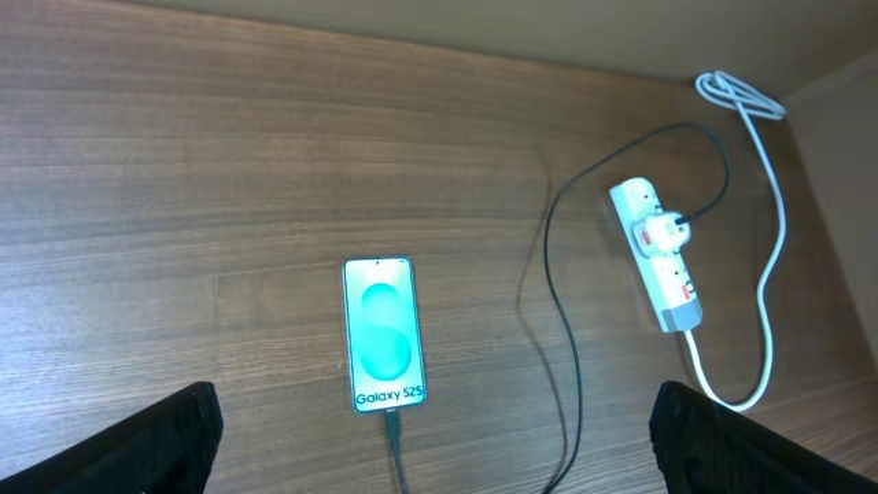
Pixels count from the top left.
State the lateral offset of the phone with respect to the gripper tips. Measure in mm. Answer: Close to 52 millimeters left.
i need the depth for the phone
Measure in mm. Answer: Looks like 432 millimeters.
